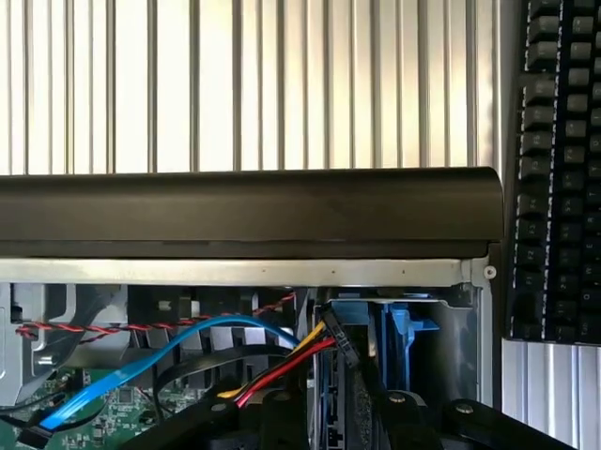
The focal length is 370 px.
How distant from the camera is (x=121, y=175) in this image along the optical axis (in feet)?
0.540

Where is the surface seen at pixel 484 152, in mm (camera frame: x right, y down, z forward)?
(155, -65, 310)

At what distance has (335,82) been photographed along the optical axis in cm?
32.0

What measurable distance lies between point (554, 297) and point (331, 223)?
22.4 cm

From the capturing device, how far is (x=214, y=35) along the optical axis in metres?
0.330

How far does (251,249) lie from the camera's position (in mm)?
152

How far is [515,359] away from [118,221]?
1.046 feet

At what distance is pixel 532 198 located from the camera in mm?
277

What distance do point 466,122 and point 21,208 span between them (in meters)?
0.314

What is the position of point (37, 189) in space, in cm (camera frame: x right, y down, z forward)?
(-11.7, -1.8, 16.3)

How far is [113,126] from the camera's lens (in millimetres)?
338

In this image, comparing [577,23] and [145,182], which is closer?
[145,182]

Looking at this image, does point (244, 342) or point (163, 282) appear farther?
point (244, 342)

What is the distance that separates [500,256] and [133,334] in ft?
0.682

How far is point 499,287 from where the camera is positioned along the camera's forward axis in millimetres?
145

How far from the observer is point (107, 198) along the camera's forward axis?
0.158 metres

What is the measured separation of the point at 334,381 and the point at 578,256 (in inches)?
8.71

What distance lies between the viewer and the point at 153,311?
226mm

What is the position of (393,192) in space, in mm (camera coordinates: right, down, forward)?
(38, -15, 148)

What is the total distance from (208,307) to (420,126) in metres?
0.228

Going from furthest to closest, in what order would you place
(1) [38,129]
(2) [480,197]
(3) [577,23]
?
(1) [38,129] > (3) [577,23] > (2) [480,197]

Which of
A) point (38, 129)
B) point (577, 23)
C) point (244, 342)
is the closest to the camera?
point (244, 342)

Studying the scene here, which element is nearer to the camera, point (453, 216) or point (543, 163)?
point (453, 216)
